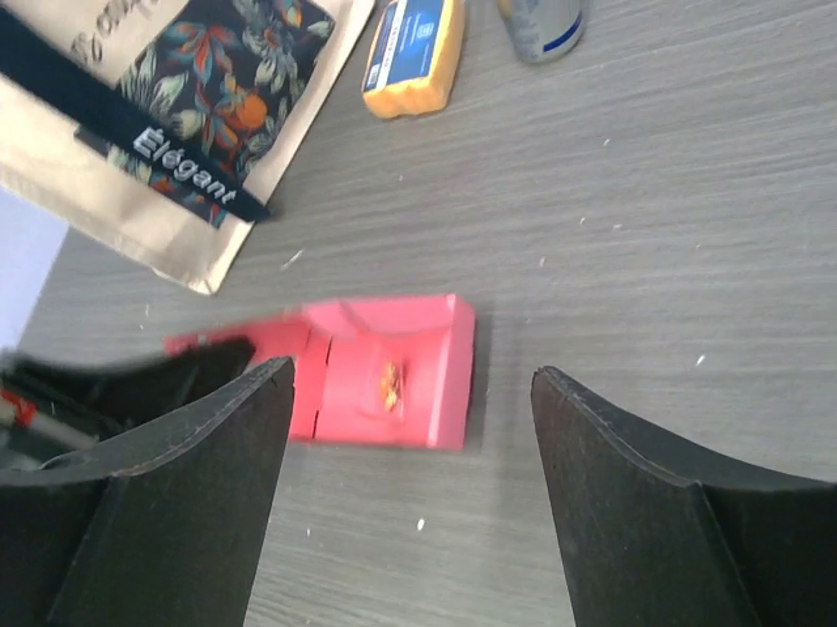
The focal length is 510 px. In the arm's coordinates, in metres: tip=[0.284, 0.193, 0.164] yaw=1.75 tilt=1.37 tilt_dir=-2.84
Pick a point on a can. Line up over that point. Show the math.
Can: pixel (544, 29)
Where the gripper would land: (557, 459)
Error right in the picture ~ 0.034 m (measured in the arm's xy plane; from this camera angle, the point appears left of the landing spot)
Error up in the picture ~ 0.276 m
Picture right, in the arm's axes = (cos(yaw), sin(yaw)) = (cos(1.75), sin(1.75)) = (-0.178, 0.984)
Picture up, in the arm's axes = (-sin(yaw), cos(yaw)) = (-0.984, -0.178)
Move = error right * picture right + error up * picture up = 0.034 * (-0.178, 0.984) + 0.276 * (-0.984, -0.178) = (-0.278, -0.016) m
New position = tip + move = (0.284, 0.193) + (-0.278, -0.016) = (0.006, 0.177) m
Length of the move = sqrt((-0.278)**2 + (-0.016)**2) = 0.278 m
Lined up before the move (within 0.02 m)? 0.278 >= 0.02, so no
